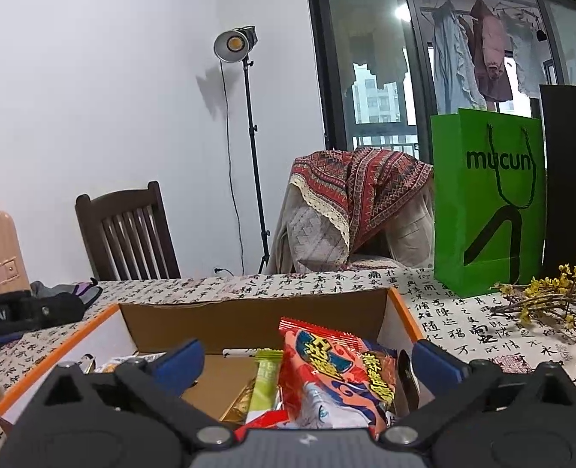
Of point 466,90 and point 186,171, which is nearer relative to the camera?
point 186,171

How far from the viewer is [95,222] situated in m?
0.82

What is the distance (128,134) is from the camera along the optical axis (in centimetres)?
103.0

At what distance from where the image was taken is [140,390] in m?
0.07

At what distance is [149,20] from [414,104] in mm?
1517

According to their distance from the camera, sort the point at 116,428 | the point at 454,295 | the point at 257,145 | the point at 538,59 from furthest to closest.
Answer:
the point at 538,59 → the point at 257,145 → the point at 454,295 → the point at 116,428

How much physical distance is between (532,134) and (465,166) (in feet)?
0.46

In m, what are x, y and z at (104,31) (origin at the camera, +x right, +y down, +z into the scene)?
(-0.671, -0.748, 0.837)

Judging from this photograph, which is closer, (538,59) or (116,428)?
(116,428)

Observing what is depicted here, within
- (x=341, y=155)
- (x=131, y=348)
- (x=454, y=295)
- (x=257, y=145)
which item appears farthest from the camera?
(x=257, y=145)

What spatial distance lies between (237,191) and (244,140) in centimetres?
27.8

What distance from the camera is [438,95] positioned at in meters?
2.15

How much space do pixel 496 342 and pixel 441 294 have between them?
14.7 centimetres

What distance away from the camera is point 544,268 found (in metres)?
0.38

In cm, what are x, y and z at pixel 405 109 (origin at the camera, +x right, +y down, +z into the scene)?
(74.9, -83.8, 188.9)

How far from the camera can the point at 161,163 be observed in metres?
1.24

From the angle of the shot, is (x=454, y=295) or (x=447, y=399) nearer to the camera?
(x=447, y=399)

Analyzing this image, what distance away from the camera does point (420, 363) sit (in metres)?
0.11

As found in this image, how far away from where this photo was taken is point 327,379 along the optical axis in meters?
0.17

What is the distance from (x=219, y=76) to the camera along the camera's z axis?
1649mm

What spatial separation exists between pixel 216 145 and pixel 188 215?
52.4 centimetres

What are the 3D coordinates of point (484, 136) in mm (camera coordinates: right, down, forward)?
(260, -139, 357)

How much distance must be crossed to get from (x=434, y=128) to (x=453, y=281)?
23.5 cm
